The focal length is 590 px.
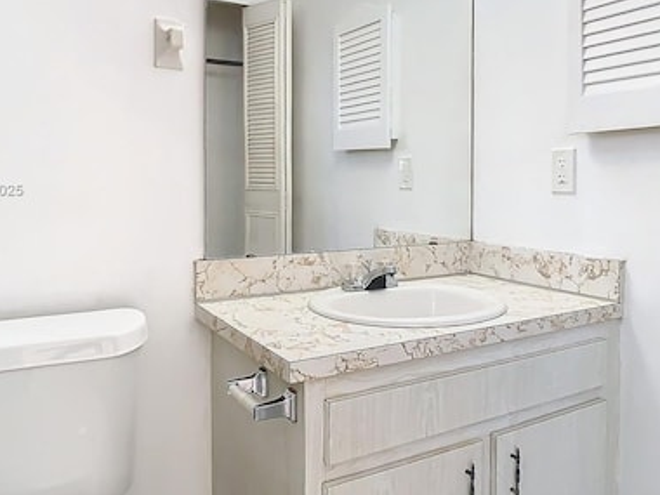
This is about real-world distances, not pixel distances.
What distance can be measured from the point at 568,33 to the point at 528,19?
216 millimetres

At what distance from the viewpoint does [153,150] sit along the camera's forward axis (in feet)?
4.77

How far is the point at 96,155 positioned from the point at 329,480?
0.88m

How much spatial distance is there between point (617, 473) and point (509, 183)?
0.83 metres

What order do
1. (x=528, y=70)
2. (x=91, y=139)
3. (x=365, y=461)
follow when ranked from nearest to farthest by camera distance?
1. (x=365, y=461)
2. (x=91, y=139)
3. (x=528, y=70)

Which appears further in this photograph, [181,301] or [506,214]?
[506,214]

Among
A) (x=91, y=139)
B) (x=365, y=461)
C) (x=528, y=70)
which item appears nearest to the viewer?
(x=365, y=461)

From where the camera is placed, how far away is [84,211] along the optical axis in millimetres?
1396

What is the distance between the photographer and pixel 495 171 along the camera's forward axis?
1.84m

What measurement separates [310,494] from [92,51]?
3.49 feet

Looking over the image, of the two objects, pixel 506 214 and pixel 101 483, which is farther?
pixel 506 214

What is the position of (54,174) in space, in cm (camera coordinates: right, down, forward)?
(-62, -17, 136)

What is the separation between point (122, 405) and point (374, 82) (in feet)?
3.57

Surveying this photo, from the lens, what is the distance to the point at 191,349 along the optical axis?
1542 millimetres

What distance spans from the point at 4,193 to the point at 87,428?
20.9 inches

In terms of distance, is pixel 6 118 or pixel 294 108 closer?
pixel 6 118

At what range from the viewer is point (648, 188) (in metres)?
1.40

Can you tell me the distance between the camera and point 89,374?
124cm

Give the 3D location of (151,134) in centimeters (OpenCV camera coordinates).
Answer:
(-43, -28, 145)

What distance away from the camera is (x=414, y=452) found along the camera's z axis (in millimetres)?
1229

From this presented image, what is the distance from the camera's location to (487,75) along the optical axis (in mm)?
1841

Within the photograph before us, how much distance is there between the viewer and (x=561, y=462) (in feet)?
4.72

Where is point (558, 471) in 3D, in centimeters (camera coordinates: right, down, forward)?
(54, 53, 144)
